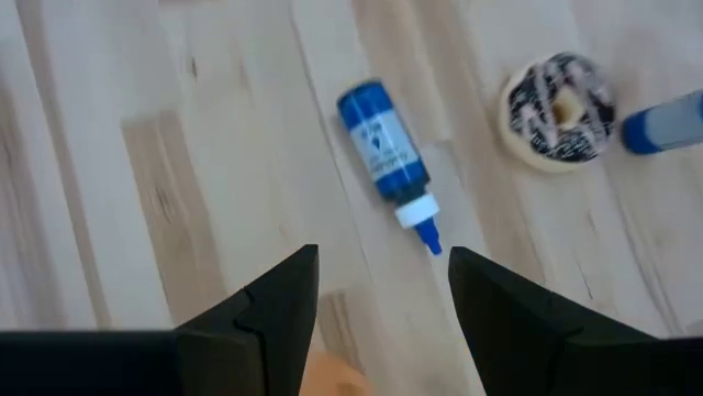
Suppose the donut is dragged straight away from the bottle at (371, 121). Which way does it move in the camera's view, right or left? right
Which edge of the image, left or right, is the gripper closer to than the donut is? left
